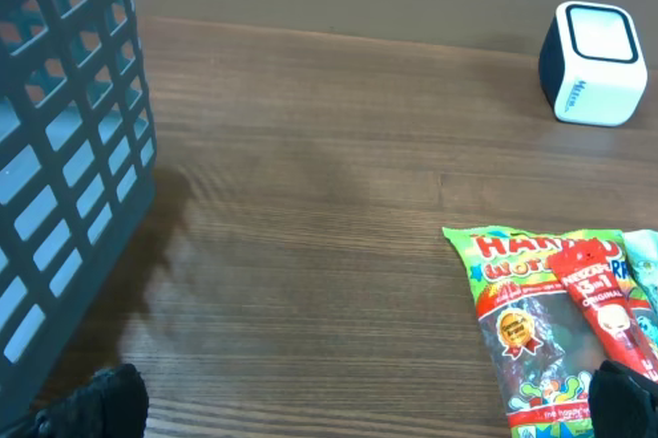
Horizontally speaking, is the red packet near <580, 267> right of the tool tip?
yes
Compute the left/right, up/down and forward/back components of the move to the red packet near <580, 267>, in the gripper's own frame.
5.3 inches to the right, 2.6 inches down, 6.6 inches forward
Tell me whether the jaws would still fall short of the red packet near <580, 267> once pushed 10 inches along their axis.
no
